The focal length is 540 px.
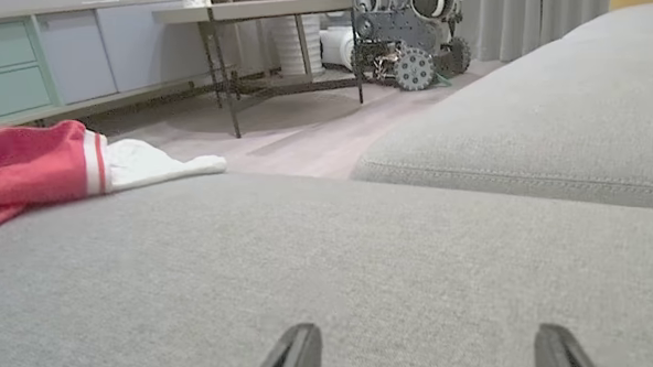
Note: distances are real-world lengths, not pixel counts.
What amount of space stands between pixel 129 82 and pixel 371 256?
8.022 feet

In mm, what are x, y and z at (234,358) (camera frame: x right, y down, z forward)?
(-33, 62, 193)

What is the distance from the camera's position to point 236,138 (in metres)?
2.250

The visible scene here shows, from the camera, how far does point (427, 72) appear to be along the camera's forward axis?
2867 millimetres

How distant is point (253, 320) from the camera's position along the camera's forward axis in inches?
8.53

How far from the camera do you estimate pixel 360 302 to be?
217mm

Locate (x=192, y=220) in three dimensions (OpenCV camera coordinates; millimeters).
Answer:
(-78, 24, 343)

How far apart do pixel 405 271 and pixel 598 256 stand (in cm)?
8.9

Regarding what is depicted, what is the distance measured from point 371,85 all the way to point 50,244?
2.876 metres

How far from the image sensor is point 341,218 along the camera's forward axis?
0.318m

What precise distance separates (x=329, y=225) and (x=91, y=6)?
2.342m

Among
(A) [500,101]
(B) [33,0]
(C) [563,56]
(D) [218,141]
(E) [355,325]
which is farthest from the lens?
(B) [33,0]

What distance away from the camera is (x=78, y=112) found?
265.3 centimetres

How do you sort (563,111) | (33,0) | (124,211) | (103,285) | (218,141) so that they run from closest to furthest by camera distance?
(103,285)
(124,211)
(563,111)
(218,141)
(33,0)

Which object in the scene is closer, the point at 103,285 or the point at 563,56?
the point at 103,285

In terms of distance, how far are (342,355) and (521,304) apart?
0.236 ft

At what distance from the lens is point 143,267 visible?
28.3cm

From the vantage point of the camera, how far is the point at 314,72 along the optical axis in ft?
11.766

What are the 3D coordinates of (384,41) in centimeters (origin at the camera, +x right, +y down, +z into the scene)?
(32.3, -75.0, 311.0)

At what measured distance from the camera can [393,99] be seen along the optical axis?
268.0 centimetres

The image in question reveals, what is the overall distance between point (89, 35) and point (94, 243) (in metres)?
2.273

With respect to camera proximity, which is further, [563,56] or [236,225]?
[563,56]

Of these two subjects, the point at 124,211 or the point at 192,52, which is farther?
the point at 192,52
